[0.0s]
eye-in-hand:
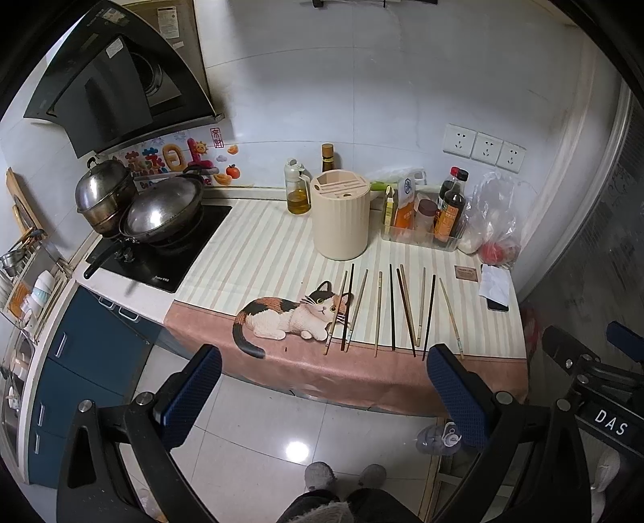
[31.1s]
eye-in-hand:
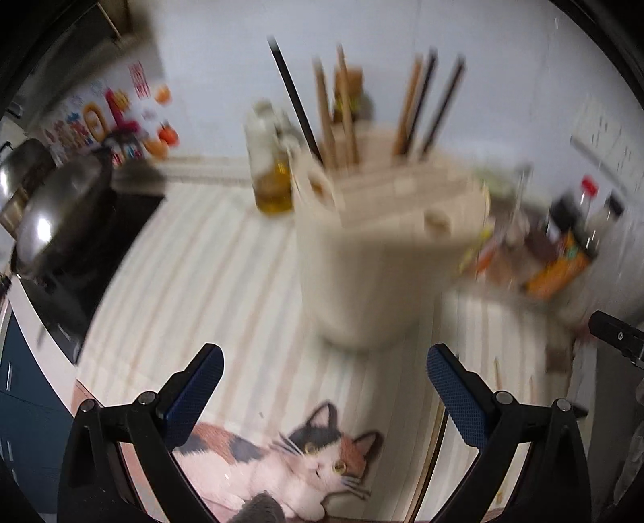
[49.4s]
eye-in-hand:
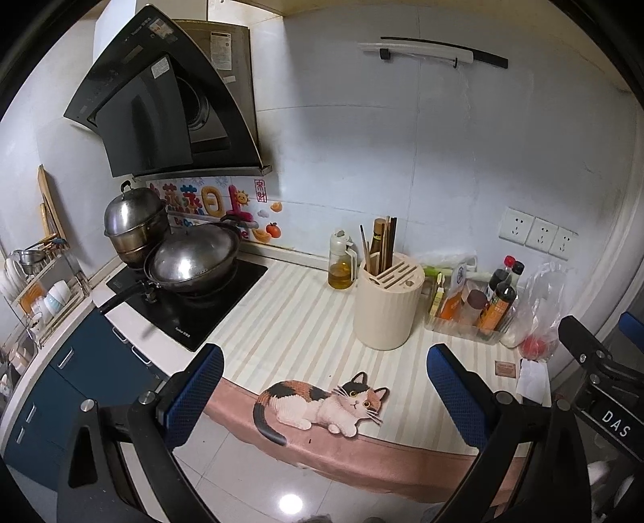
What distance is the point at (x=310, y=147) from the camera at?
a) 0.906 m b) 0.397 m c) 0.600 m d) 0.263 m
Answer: c) 0.600 m
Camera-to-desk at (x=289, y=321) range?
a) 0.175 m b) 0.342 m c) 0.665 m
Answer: c) 0.665 m
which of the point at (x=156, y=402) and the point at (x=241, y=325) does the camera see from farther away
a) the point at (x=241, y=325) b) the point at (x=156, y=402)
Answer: a) the point at (x=241, y=325)
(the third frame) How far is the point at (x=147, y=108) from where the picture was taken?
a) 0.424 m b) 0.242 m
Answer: a) 0.424 m
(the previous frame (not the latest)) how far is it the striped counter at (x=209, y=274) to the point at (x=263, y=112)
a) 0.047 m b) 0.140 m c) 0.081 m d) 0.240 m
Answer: d) 0.240 m
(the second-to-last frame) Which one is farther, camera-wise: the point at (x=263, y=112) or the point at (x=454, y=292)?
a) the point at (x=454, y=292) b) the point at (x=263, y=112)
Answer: a) the point at (x=454, y=292)
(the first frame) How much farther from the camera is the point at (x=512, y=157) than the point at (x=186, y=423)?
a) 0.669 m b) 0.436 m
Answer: b) 0.436 m
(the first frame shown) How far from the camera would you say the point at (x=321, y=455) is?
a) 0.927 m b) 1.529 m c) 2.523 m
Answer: a) 0.927 m
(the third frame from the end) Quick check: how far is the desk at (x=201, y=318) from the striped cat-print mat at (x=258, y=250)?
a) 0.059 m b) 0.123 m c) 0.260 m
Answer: c) 0.260 m
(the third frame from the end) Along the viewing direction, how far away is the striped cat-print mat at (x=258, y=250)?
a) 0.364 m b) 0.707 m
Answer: b) 0.707 m
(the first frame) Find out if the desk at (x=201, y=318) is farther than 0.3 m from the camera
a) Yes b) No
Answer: a) Yes
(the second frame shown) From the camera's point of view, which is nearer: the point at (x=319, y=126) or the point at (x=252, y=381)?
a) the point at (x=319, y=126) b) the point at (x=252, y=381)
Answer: b) the point at (x=252, y=381)
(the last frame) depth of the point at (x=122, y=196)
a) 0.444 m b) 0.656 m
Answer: b) 0.656 m
